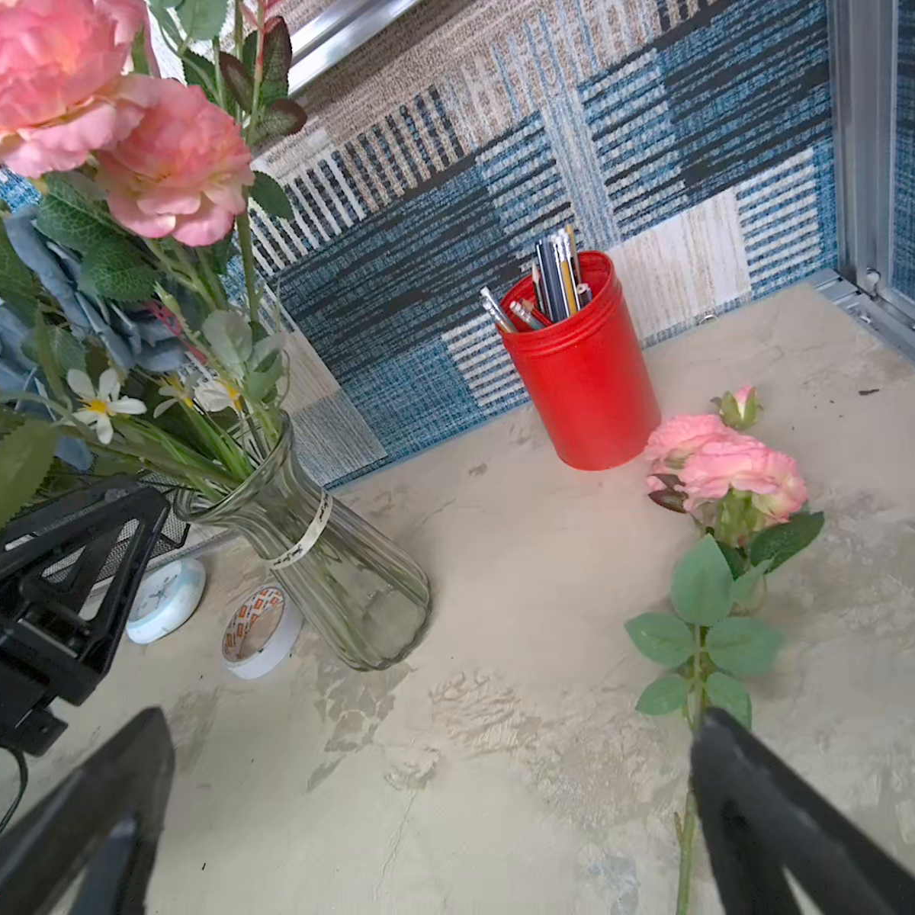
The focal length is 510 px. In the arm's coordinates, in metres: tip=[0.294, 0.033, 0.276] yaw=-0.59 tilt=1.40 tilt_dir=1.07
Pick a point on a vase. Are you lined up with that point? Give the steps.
Vase: pixel (352, 585)
Where the gripper would land if lowered straight down: below the picture
Error right in the picture ≈ -0.174 m
Error up in the picture ≈ 0.217 m
Picture right, in the arm's axes = (cos(yaw), sin(yaw)) = (cos(-0.59), sin(-0.59)) = (0.831, -0.556)
Picture up, in the arm's axes = (-sin(yaw), cos(yaw)) = (0.556, 0.831)
Move = error right * picture right + error up * picture up = -0.174 * (0.831, -0.556) + 0.217 * (0.556, 0.831) = (-0.024, 0.277) m
Goal = tip + move = (0.294, 0.033) + (-0.024, 0.277) = (0.270, 0.310) m
Length of the move = sqrt((-0.024)^2 + 0.277^2) = 0.278 m
Lined up (within 0.02 m)? 0.278 >= 0.02, so no
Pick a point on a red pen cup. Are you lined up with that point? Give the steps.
Red pen cup: pixel (586, 380)
Where the gripper would land if lowered straight down: below the picture
Error right in the picture ≈ 0.043 m
Error up in the picture ≈ 0.332 m
Picture right, in the arm's axes = (cos(yaw), sin(yaw)) = (cos(-0.59), sin(-0.59)) = (0.831, -0.556)
Picture up, in the arm's axes = (-sin(yaw), cos(yaw)) = (0.556, 0.831)
Move = error right * picture right + error up * picture up = 0.043 * (0.831, -0.556) + 0.332 * (0.556, 0.831) = (0.220, 0.252) m
Goal = tip + move = (0.294, 0.033) + (0.220, 0.252) = (0.514, 0.285) m
Length of the move = sqrt(0.220^2 + 0.252^2) = 0.335 m
Lined up (within 0.02 m)? 0.335 >= 0.02, so no
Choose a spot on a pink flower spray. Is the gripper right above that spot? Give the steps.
Pink flower spray: pixel (732, 467)
Where the gripper would land if lowered straight down: below the picture
Error right in the picture ≈ 0.111 m
Error up in the picture ≈ 0.227 m
Picture right, in the arm's axes = (cos(yaw), sin(yaw)) = (cos(-0.59), sin(-0.59)) = (0.831, -0.556)
Picture up, in the arm's axes = (-sin(yaw), cos(yaw)) = (0.556, 0.831)
Move = error right * picture right + error up * picture up = 0.111 * (0.831, -0.556) + 0.227 * (0.556, 0.831) = (0.218, 0.127) m
Goal = tip + move = (0.294, 0.033) + (0.218, 0.127) = (0.512, 0.160) m
Length of the move = sqrt(0.218^2 + 0.127^2) = 0.252 m
Lined up (within 0.02 m)? 0.252 >= 0.02, so no
